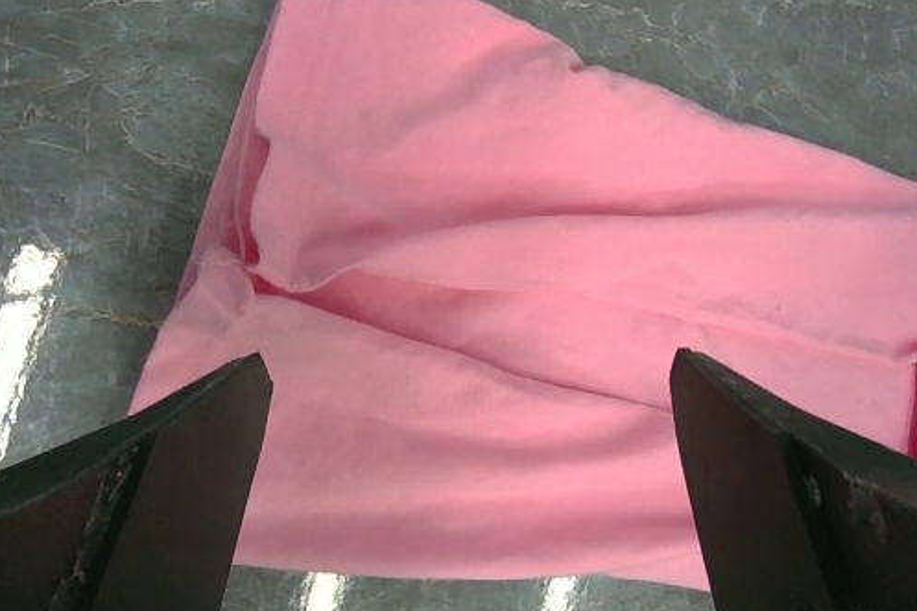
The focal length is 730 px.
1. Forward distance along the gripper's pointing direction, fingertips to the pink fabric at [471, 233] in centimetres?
About 10.6 centimeters.
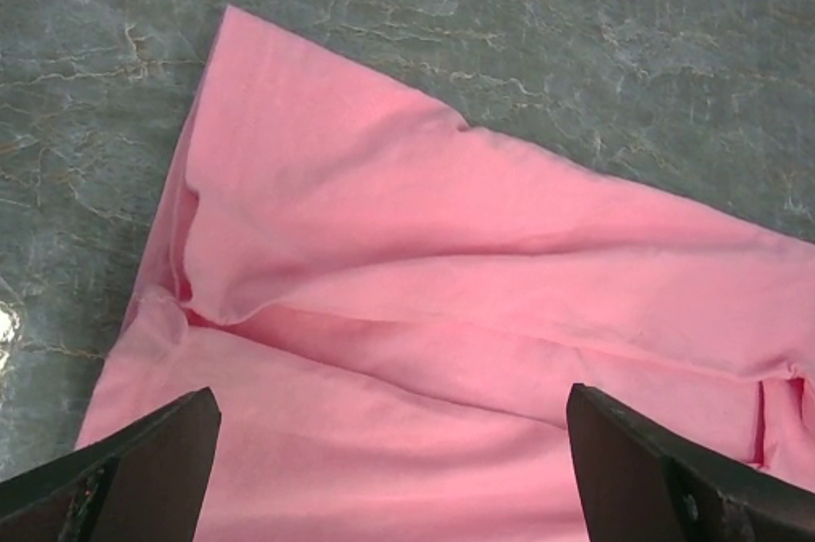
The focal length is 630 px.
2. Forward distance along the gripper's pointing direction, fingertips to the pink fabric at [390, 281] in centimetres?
About 11.0 centimeters.
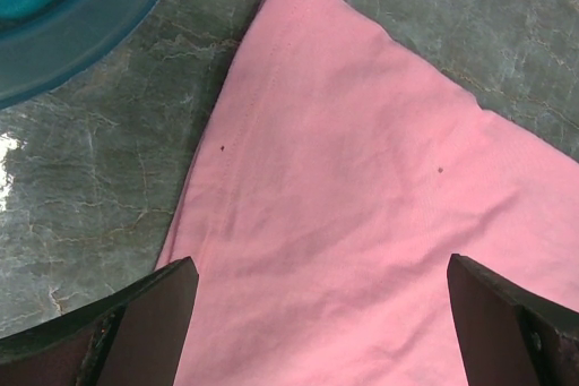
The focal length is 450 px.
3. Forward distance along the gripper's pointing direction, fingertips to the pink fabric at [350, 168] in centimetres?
About 8.7 centimeters.
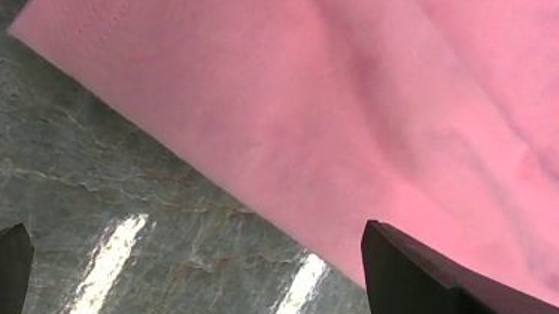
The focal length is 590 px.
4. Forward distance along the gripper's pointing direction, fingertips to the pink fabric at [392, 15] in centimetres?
About 7.2 centimeters.
